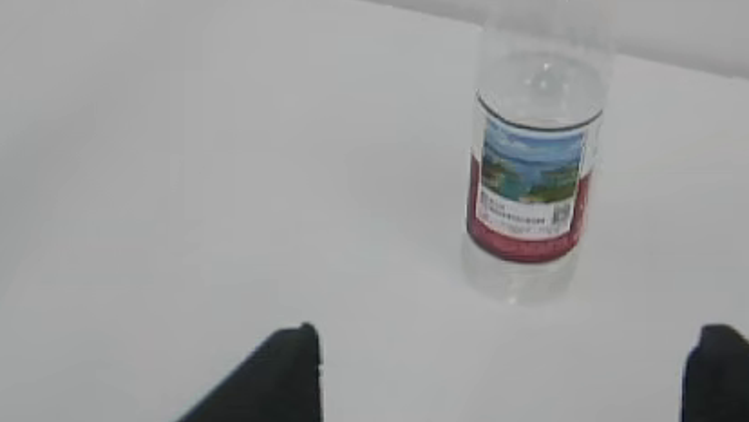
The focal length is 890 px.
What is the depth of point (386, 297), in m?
0.47
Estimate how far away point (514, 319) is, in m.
0.47
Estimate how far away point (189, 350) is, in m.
0.43
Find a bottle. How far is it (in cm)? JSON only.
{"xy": [547, 49], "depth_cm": 38.8}
